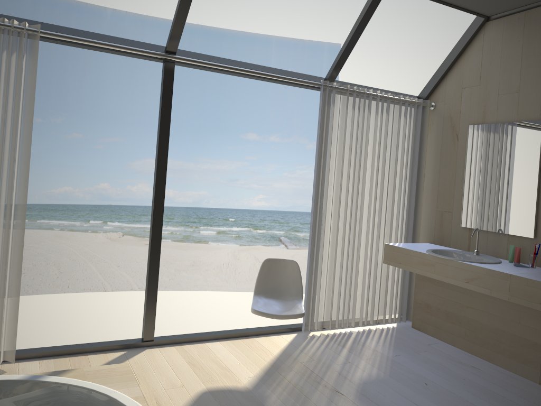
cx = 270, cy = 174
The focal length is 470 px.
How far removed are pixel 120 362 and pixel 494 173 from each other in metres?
3.12

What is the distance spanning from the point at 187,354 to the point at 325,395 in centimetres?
102

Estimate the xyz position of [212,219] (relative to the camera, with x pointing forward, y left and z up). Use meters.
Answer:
(13.97, 1.73, -1.34)

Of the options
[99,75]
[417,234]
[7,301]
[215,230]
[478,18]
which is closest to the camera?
[7,301]

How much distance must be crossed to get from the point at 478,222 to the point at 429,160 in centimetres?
78

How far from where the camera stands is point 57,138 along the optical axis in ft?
40.6

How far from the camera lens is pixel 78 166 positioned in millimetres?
12653

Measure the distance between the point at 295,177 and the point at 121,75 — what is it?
586cm

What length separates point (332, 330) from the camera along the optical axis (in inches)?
159

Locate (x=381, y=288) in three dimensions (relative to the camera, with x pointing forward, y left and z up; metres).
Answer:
(4.24, -1.01, -1.03)

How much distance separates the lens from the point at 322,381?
9.82ft

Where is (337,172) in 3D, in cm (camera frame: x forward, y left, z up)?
(397, -57, 2)

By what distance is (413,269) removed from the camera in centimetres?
378

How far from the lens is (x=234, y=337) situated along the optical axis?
12.0 feet

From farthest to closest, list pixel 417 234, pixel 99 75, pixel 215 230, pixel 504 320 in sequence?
pixel 215 230, pixel 99 75, pixel 417 234, pixel 504 320

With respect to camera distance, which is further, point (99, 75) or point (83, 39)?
point (99, 75)

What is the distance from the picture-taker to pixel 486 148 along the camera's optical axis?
384 centimetres

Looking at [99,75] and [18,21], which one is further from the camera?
[99,75]

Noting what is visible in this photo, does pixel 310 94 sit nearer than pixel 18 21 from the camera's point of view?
No

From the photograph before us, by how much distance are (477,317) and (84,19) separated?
12.3 meters

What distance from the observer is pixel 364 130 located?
4077 mm

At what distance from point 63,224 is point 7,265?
10523mm

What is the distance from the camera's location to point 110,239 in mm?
13065
